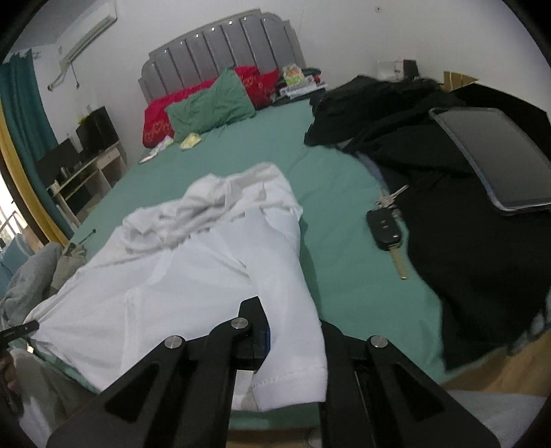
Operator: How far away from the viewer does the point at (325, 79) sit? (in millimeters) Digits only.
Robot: 1584
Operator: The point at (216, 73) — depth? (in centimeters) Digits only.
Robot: 142.9
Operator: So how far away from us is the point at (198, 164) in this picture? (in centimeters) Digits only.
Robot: 66.6
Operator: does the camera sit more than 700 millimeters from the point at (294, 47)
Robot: Yes.
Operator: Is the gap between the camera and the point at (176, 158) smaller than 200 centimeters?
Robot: Yes.
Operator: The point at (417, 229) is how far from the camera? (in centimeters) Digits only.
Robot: 20.7
